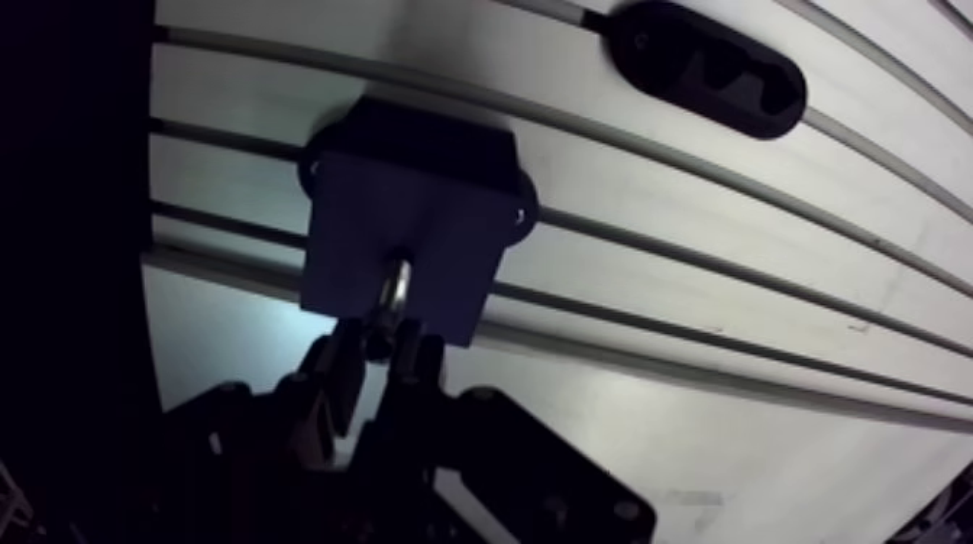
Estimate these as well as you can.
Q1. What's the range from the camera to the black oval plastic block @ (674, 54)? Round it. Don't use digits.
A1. twenty-one centimetres

